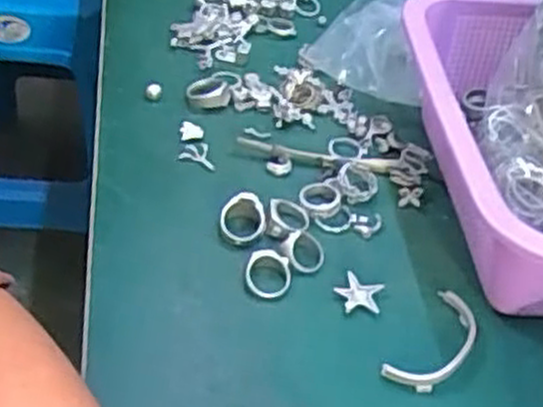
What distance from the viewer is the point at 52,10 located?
3.320 feet

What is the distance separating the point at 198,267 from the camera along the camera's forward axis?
1.321 ft

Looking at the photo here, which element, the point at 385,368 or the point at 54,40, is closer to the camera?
the point at 385,368

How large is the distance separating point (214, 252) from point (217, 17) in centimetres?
20.8

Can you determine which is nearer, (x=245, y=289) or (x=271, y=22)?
(x=245, y=289)

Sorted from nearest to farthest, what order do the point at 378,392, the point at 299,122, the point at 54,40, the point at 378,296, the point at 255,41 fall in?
the point at 378,392
the point at 378,296
the point at 299,122
the point at 255,41
the point at 54,40

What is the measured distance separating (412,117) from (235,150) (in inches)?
4.84

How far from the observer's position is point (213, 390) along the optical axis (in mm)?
353

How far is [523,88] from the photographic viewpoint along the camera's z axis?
41.9 centimetres

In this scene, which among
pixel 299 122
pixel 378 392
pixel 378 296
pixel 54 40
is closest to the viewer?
pixel 378 392

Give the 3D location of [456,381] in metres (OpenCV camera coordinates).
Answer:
(0.086, 0.083, 0.373)

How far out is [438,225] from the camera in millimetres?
457

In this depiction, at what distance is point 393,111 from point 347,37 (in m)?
0.06

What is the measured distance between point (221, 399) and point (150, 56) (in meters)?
0.26

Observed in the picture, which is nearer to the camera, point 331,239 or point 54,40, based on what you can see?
point 331,239

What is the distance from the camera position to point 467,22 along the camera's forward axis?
1.585 ft

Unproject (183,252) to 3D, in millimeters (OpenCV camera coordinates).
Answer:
(-46, 26, 409)

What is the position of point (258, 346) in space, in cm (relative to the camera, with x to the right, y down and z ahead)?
(-0.6, 6.7, 37.3)

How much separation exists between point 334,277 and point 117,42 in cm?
23.3

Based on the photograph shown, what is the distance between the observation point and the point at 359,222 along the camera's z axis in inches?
17.31

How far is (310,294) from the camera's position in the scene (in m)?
0.40

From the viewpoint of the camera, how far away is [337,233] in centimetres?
43.2

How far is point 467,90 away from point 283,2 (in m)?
0.16
